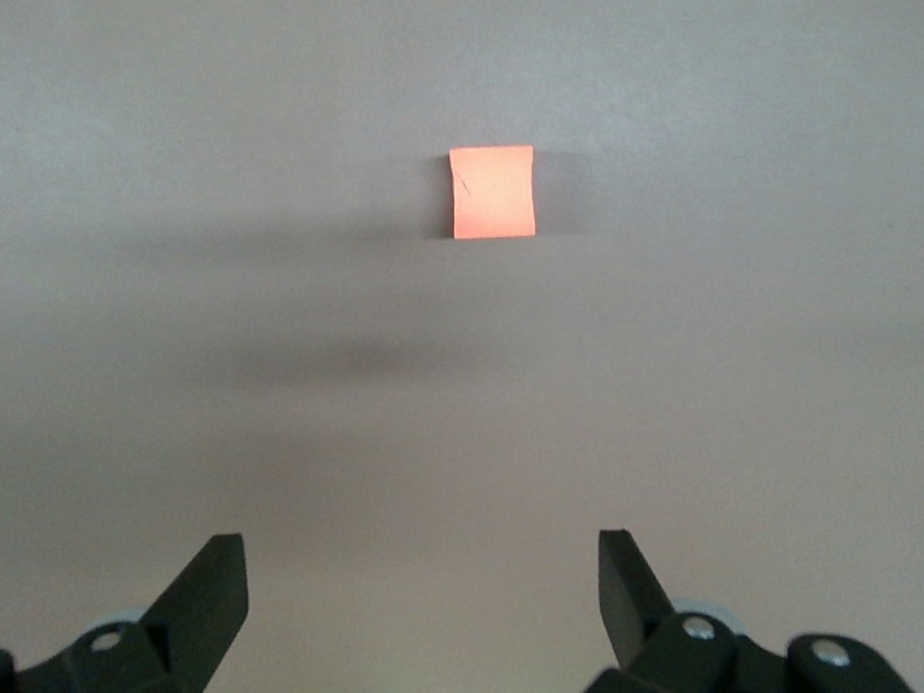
* **range to the orange block at <490, 191> from gripper tips (inches):** 12.3
